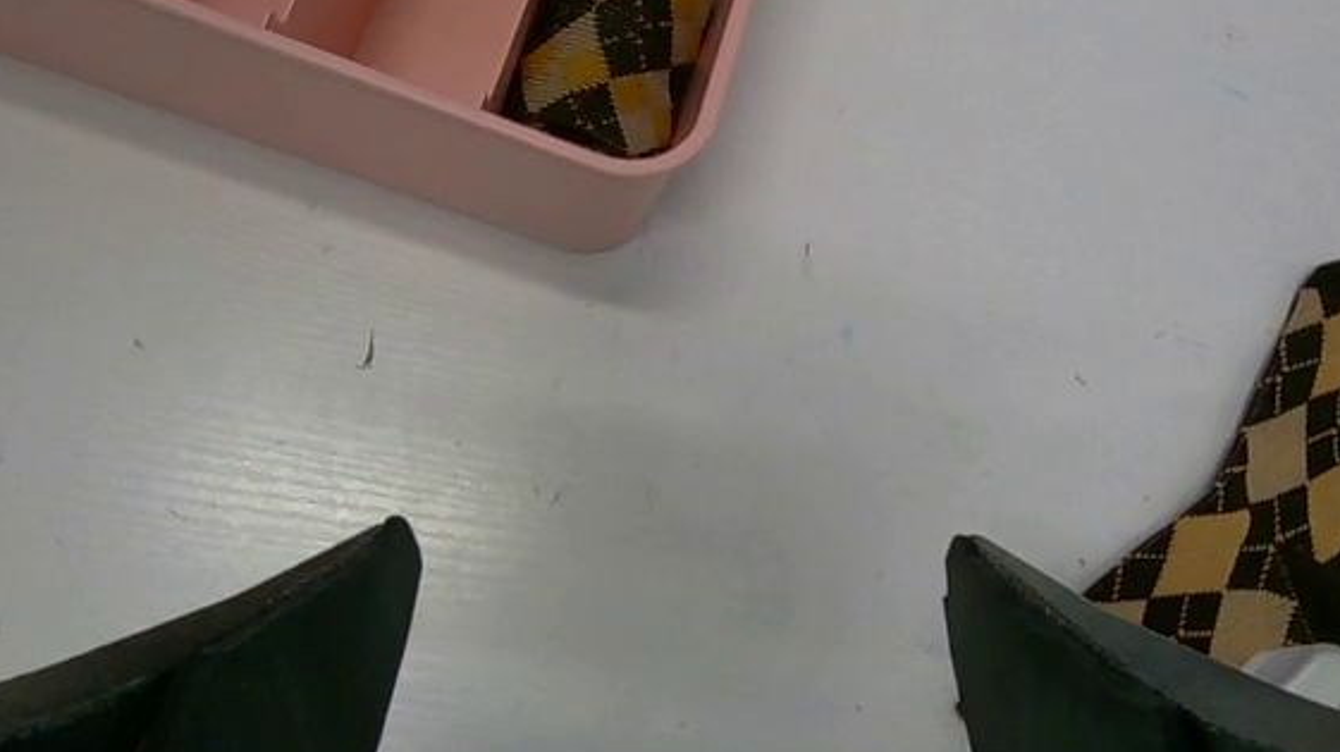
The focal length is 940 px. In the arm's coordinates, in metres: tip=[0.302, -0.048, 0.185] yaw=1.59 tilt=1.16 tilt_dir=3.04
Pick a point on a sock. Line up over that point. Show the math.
Sock: at (1252, 576)
Spot straight below the gripper: (553, 621)
Gap right in the image ≈ 0.282 m
Gap up in the image ≈ 0.027 m
Image right, in the arm's axes = (cos(yaw), sin(yaw)) = (cos(1.59), sin(1.59)) = (-0.019, 1.000)
Image up, in the arm's axes = (-sin(yaw), cos(yaw)) = (-1.000, -0.019)
Move = gap right · image right + gap up · image up = 0.282 · (-0.019, 1.000) + 0.027 · (-1.000, -0.019) = (-0.032, 0.281) m
Target = tip + move = (0.302, -0.048) + (-0.032, 0.281) = (0.270, 0.233) m
Distance to move = √((-0.032)² + 0.281²) = 0.283 m
Lined up before moving (within 0.02 m)? 0.283 ≥ 0.02, so no
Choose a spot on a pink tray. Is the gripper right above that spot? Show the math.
Pink tray: at (328, 10)
Spot straight below the gripper: (553, 621)
Gap right in the image ≈ -0.088 m
Gap up in the image ≈ 0.185 m
Image right, in the arm's axes = (cos(yaw), sin(yaw)) = (cos(1.59), sin(1.59)) = (-0.019, 1.000)
Image up, in the arm's axes = (-sin(yaw), cos(yaw)) = (-1.000, -0.019)
Move = gap right · image right + gap up · image up = -0.088 · (-0.019, 1.000) + 0.185 · (-1.000, -0.019) = (-0.183, -0.092) m
Target = tip + move = (0.302, -0.048) + (-0.183, -0.092) = (0.119, -0.140) m
Distance to move = √((-0.183)² + (-0.092)²) = 0.205 m
Lined up (within 0.02 m)? 0.205 ≥ 0.02, so no
